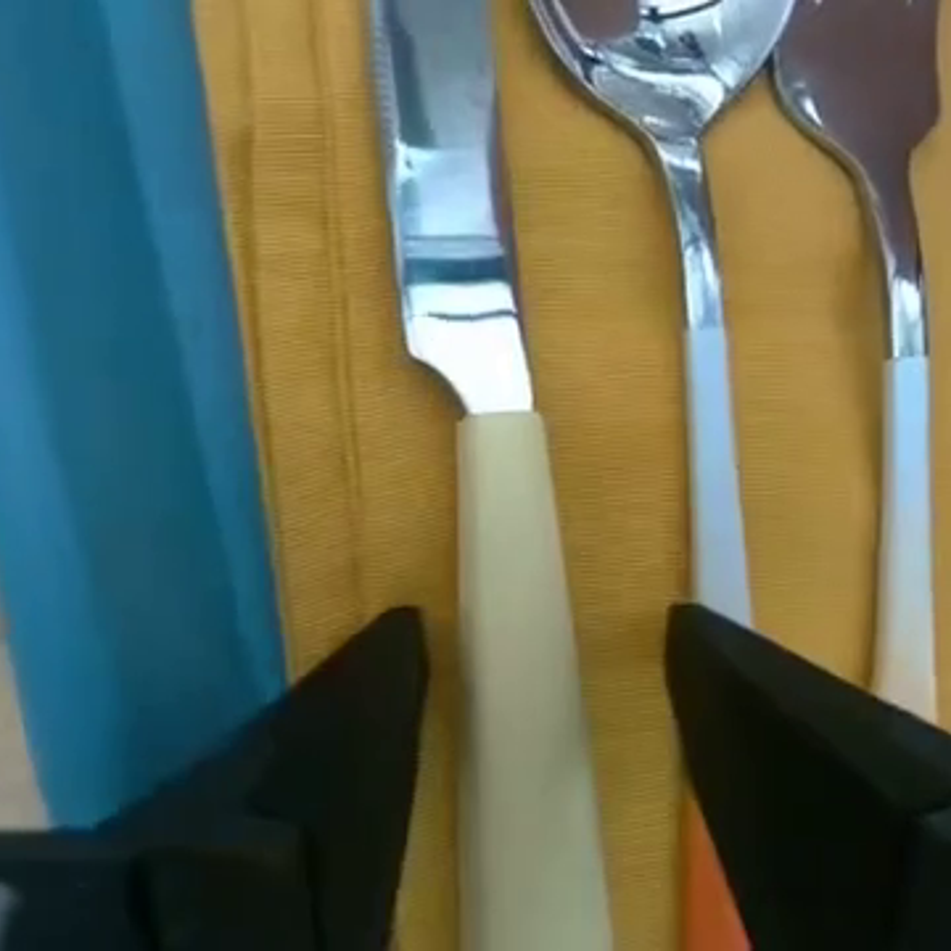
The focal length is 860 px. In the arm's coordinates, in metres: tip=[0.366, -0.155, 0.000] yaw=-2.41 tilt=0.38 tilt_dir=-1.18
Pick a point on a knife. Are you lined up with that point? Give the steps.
Knife: at (516, 608)
Where the gripper would land: (535, 633)
Error right in the picture ≈ -0.003 m
Error up in the picture ≈ 0.004 m
Picture right, in the arm's axes = (cos(yaw), sin(yaw)) = (cos(-2.41), sin(-2.41)) = (-0.744, -0.668)
Picture up, in the arm's axes = (-sin(yaw), cos(yaw)) = (0.668, -0.744)
Move = error right · picture right + error up · picture up = -0.003 · (-0.744, -0.668) + 0.004 · (0.668, -0.744) = (0.005, -0.001) m
Goal = tip + move = (0.366, -0.155) + (0.005, -0.001) = (0.371, -0.156) m
Distance to move = √(0.005² + (-0.001)²) = 0.005 m
Lined up (within 0.02 m)? 0.005 < 0.02, so yes
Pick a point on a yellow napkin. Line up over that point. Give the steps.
Yellow napkin: at (608, 532)
Where the gripper would land: (535, 633)
Error right in the picture ≈ 0.010 m
Error up in the picture ≈ 0.013 m
Picture right, in the arm's axes = (cos(yaw), sin(yaw)) = (cos(-2.41), sin(-2.41)) = (-0.744, -0.668)
Picture up, in the arm's axes = (-sin(yaw), cos(yaw)) = (0.668, -0.744)
Move = error right · picture right + error up · picture up = 0.010 · (-0.744, -0.668) + 0.013 · (0.668, -0.744) = (0.001, -0.016) m
Goal = tip + move = (0.366, -0.155) + (0.001, -0.016) = (0.367, -0.171) m
Distance to move = √(0.001² + (-0.016)²) = 0.016 m
Lined up before the move (within 0.02 m)? 0.016 < 0.02, so yes
